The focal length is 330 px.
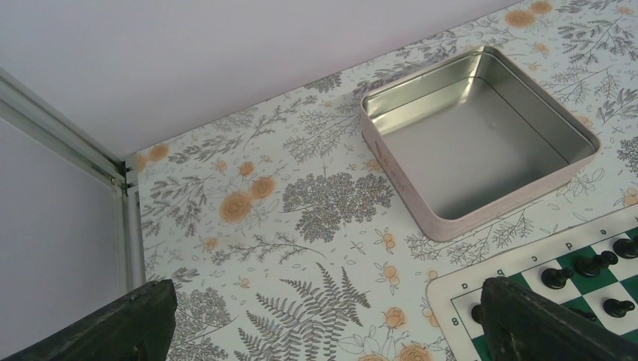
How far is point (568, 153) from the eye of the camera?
350mm

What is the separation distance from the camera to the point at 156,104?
43.9 cm

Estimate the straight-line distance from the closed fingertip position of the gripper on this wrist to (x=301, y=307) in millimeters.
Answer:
256

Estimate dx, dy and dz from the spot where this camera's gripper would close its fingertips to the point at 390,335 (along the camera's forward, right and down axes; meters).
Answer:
(0.211, 0.064, 0.113)

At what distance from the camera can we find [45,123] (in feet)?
1.259

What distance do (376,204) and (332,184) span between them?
59 millimetres

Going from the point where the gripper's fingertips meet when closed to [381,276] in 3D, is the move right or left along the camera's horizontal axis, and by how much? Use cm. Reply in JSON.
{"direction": "right", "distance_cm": 6.1}

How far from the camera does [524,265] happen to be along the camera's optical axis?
31.8cm

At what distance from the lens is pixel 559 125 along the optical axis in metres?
0.345

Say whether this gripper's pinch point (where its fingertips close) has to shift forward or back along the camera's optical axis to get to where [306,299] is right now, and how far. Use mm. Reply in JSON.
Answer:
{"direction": "forward", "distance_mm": 239}

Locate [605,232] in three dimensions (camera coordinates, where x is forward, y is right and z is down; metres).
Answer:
(0.321, 0.284, 0.052)

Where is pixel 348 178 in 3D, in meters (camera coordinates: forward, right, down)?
(0.395, 0.034, -0.001)

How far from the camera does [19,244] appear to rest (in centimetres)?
31.4

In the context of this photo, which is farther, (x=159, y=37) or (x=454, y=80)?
(x=454, y=80)

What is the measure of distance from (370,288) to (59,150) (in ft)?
1.367

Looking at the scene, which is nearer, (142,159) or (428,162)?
(428,162)

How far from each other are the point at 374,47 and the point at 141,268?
437mm

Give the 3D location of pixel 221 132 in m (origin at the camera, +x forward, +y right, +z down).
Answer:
(0.463, -0.140, -0.067)

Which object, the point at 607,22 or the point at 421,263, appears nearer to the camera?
the point at 421,263

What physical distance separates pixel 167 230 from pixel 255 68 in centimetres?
24.2

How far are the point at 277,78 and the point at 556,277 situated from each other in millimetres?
407

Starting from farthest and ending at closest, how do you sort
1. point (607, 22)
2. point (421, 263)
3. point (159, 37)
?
point (607, 22)
point (159, 37)
point (421, 263)

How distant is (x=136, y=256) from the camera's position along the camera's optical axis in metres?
0.407

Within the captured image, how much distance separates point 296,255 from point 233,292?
7.8 centimetres

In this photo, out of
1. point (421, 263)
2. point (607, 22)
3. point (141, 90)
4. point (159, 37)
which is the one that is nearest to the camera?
point (421, 263)

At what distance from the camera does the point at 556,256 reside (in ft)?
1.040

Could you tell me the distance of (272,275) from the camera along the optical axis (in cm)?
35.2
